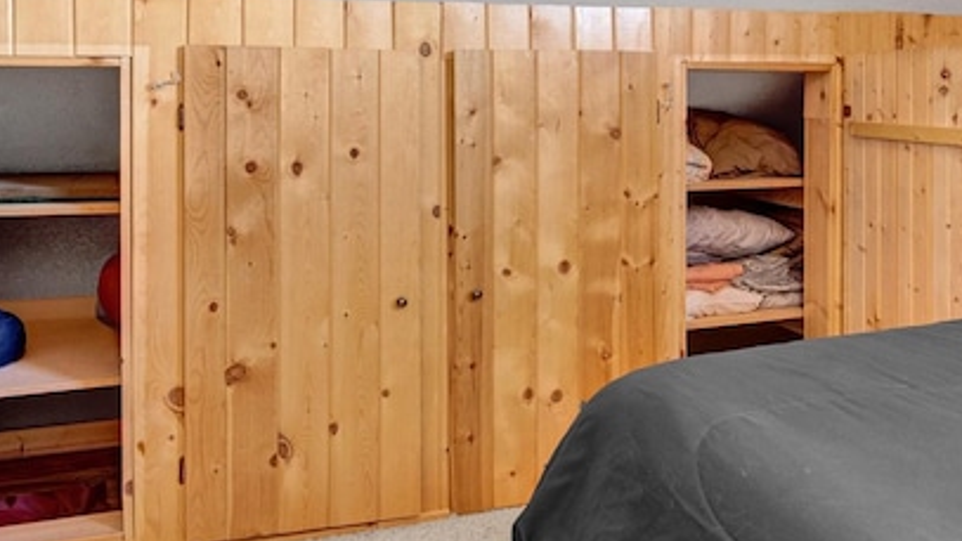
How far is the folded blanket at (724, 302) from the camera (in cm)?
307.4
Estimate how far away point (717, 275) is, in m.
3.110
